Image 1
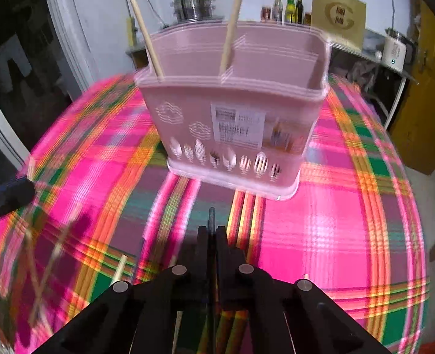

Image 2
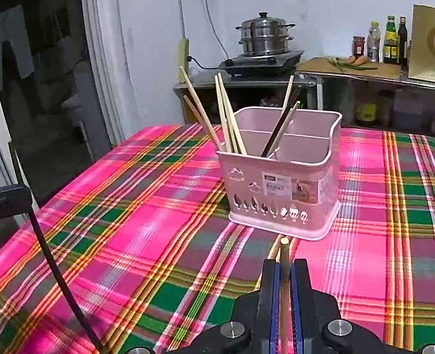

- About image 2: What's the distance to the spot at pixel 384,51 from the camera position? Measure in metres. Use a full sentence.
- Along the camera's viewing axis, the spot at pixel 384,51 is 1.289 m out.
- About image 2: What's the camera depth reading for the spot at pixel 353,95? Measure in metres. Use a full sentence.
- Seen from the camera, the spot at pixel 353,95 lies at a depth of 1.401 m.
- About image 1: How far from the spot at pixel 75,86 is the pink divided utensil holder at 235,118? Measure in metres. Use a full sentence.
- The vector from the pink divided utensil holder at 235,118 to the spot at pixel 75,86 has a length of 1.880 m.
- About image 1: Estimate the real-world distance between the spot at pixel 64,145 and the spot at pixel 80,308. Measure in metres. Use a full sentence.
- In the real scene, the spot at pixel 64,145 and the spot at pixel 80,308 are separated by 0.311 m, point to point.
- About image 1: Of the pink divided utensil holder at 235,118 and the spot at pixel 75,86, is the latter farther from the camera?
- Yes
